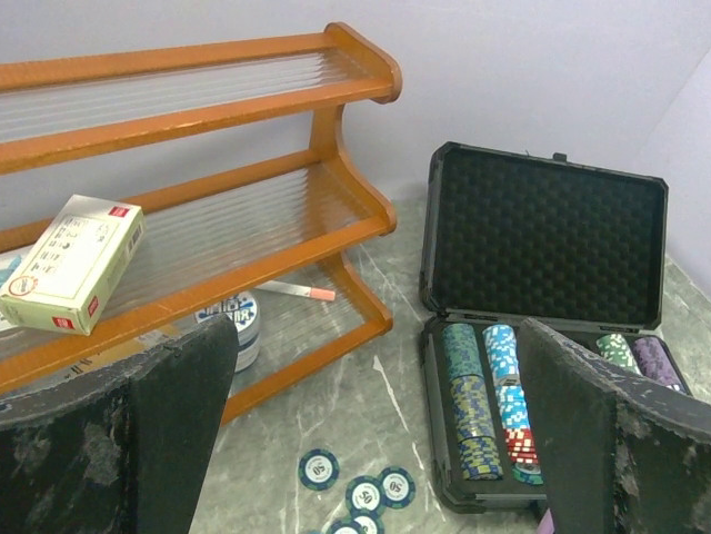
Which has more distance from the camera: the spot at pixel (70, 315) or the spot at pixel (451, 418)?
the spot at pixel (451, 418)
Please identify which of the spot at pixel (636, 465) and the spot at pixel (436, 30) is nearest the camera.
the spot at pixel (636, 465)
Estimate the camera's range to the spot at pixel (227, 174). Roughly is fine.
about 51 centimeters
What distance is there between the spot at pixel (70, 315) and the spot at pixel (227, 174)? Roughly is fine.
about 22 centimeters
